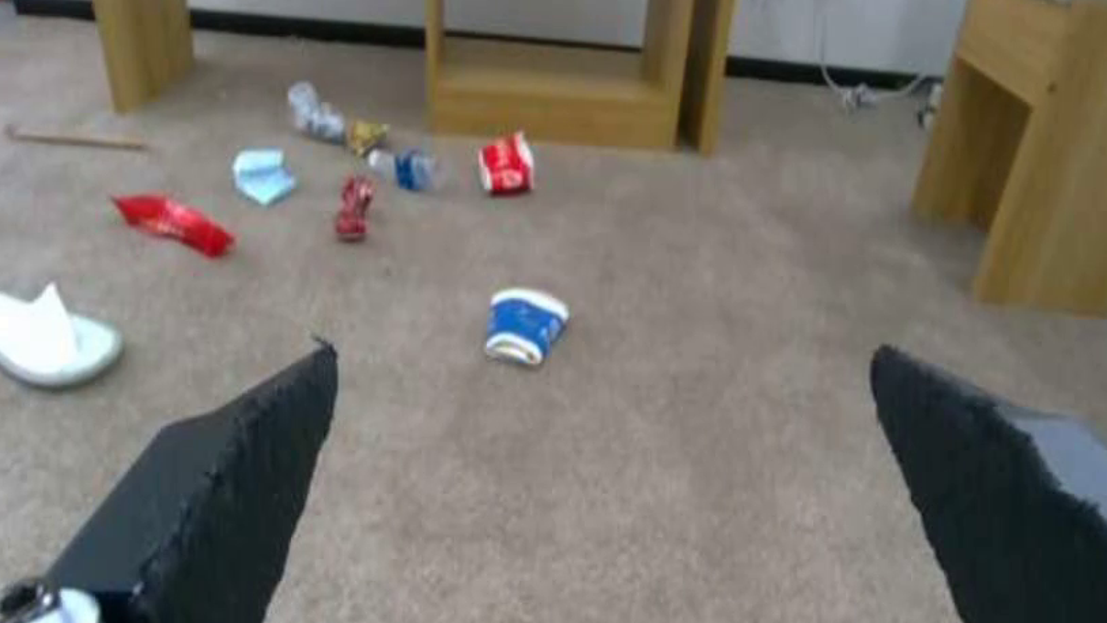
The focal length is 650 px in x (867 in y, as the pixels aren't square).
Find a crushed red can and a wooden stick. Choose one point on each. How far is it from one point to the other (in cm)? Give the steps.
Crushed red can: pixel (509, 158), depth ≈ 130.6 cm
Wooden stick: pixel (10, 131), depth ≈ 130.3 cm
Difference in the image plane ≈ 101.1 cm
Depth difference = 130.6 − 130.3 = 0.3 cm
Distance = √(difference in the image plane² + depth difference²) = √(101.1² + 0.3²) = 101.1 cm
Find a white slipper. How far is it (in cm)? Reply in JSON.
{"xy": [50, 348], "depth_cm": 78.8}
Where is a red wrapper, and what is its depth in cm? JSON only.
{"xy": [159, 215], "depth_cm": 105.5}
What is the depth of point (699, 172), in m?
1.47
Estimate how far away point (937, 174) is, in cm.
137.1
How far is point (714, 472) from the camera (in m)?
0.78
